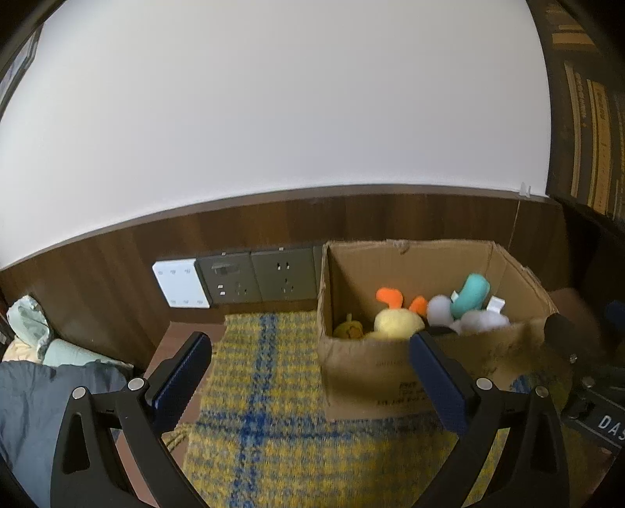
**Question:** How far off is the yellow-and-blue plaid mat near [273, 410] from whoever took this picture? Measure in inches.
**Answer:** approx. 9.9 inches

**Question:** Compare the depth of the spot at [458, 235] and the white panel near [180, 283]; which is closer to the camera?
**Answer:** the spot at [458, 235]

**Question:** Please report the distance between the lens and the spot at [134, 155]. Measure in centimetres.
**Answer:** approx. 27.8 centimetres

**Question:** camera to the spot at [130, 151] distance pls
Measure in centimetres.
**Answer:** approx. 27.3 centimetres

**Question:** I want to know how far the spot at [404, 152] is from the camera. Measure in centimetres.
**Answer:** approx. 28.1 centimetres

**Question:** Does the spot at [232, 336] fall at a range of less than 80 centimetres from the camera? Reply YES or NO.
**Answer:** YES

